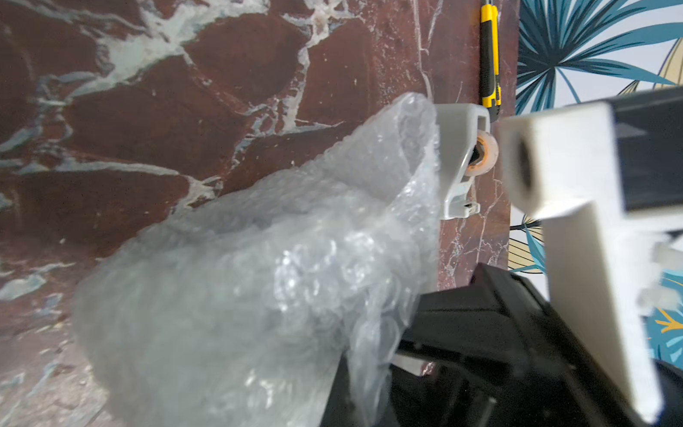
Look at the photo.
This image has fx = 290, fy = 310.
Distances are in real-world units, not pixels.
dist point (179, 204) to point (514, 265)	67.2 cm
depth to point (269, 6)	17.2 cm
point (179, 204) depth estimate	15.6 cm
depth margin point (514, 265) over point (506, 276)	48.5 cm
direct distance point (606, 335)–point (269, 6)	21.6 cm
